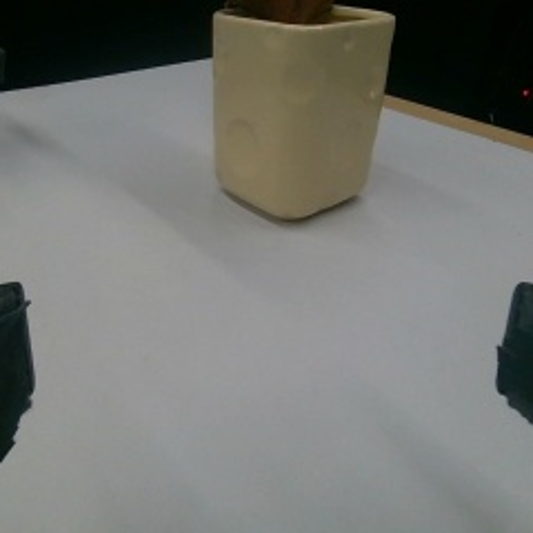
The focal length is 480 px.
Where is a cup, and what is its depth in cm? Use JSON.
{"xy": [300, 109], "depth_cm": 24.6}
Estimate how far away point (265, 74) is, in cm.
24.6
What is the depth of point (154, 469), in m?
0.16
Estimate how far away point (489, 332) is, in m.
0.21
